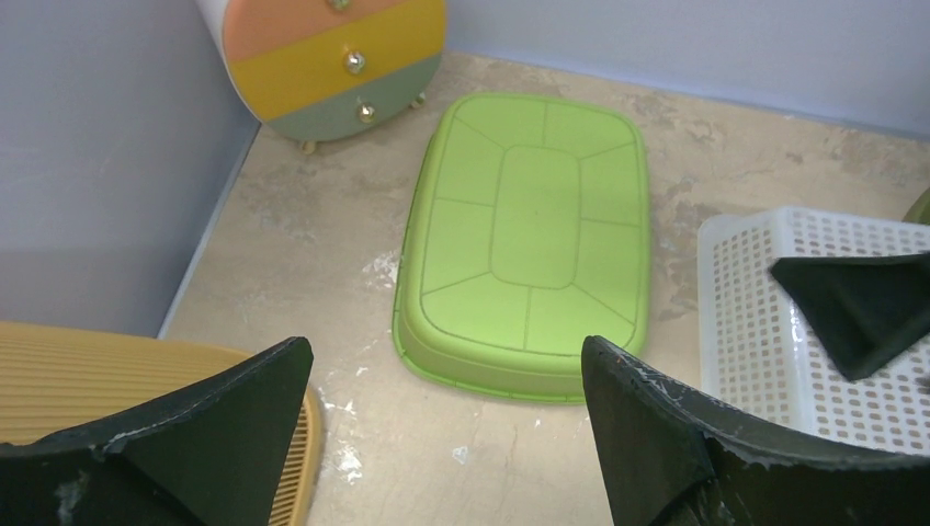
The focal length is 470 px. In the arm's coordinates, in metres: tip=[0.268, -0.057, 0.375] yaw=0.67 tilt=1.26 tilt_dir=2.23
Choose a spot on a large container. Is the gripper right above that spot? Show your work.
Large container: at (770, 373)
Going straight down, the gripper lands at: (445, 437)
Offset right in the picture ≈ 0.305 m
Offset up in the picture ≈ 0.053 m
Picture right, in the arm's axes = (cos(yaw), sin(yaw)) = (cos(0.67), sin(0.67)) = (0.784, 0.621)
Picture up, in the arm's axes = (-sin(yaw), cos(yaw)) = (-0.621, 0.784)
Move = offset right × picture right + offset up × picture up = 0.305 × (0.784, 0.621) + 0.053 × (-0.621, 0.784) = (0.206, 0.231) m
Goal = tip + move = (0.268, -0.057) + (0.206, 0.231) = (0.474, 0.174) m
Length of the move = √(0.206² + 0.231²) = 0.310 m
Lined up (within 0.02 m)? 0.310 ≥ 0.02, so no
